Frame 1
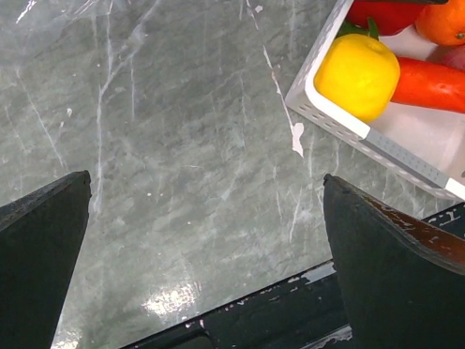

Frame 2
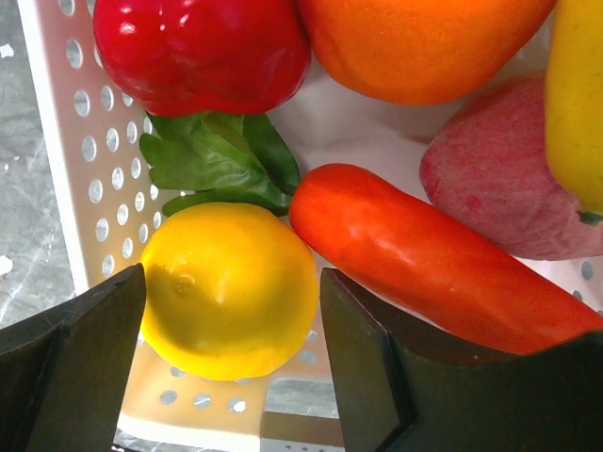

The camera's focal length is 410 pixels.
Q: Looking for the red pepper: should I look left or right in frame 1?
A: Right
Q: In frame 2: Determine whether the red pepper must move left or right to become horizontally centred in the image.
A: Right
